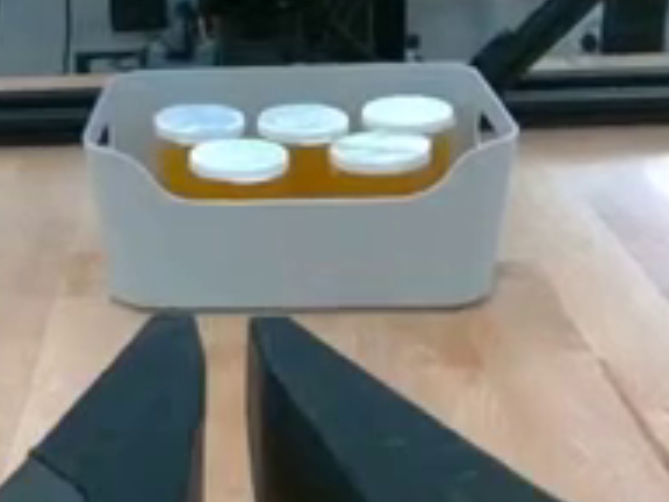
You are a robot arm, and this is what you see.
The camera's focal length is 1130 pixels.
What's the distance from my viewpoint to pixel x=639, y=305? Roughly 54.0 cm.
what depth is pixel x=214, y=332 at Roughly 50.5 cm.
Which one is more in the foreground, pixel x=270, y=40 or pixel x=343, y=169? Pixel x=343, y=169.
